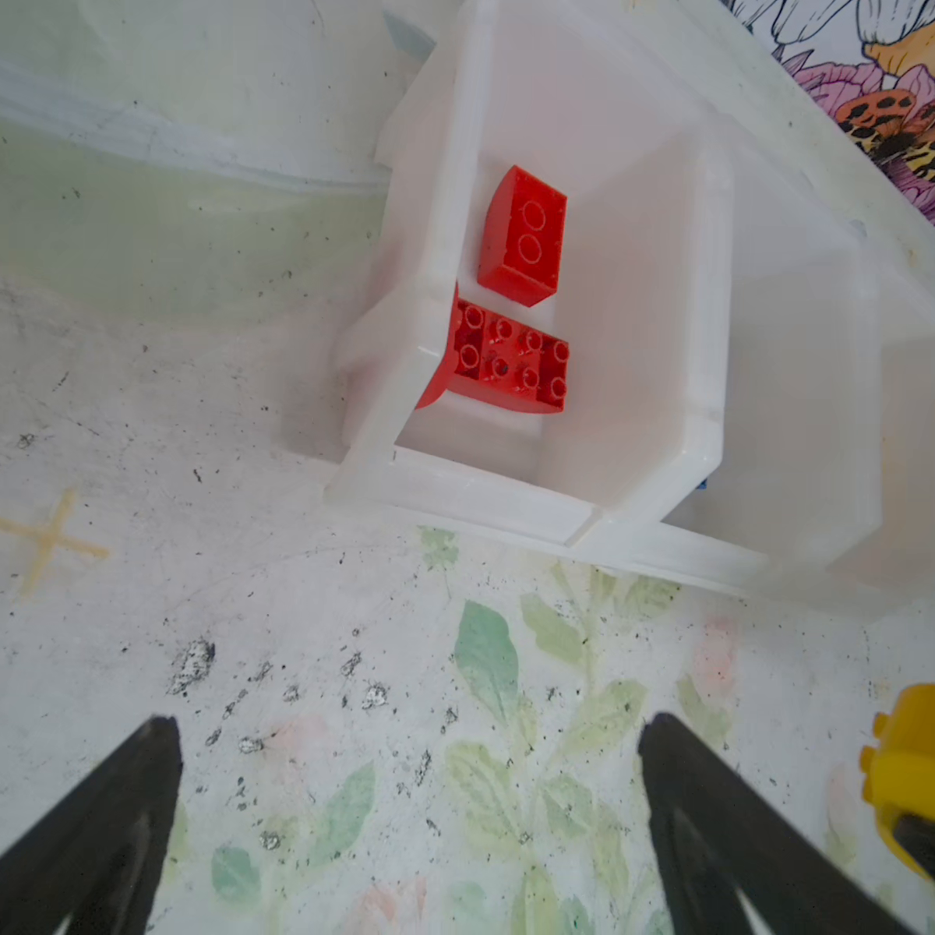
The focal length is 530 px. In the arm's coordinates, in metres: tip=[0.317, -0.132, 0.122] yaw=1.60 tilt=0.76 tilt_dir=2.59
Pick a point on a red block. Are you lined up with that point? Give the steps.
Red block: pixel (528, 206)
Spot straight below the gripper: (269, 644)
Offset right in the picture: about 0.104 m
Offset up in the picture: about 0.175 m
Picture right, in the arm's axes = (cos(yaw), sin(yaw)) = (cos(1.60), sin(1.60)) = (-0.029, 1.000)
Picture up, in the arm's axes = (-sin(yaw), cos(yaw)) = (-1.000, -0.029)
Move = offset right * picture right + offset up * picture up = 0.104 * (-0.029, 1.000) + 0.175 * (-1.000, -0.029) = (-0.178, 0.099) m
Goal = tip + move = (0.317, -0.132) + (-0.178, 0.099) = (0.139, -0.033) m
Length of the move = sqrt((-0.178)^2 + 0.099^2) = 0.204 m
Lined up (within 0.02 m)? 0.204 >= 0.02, so no
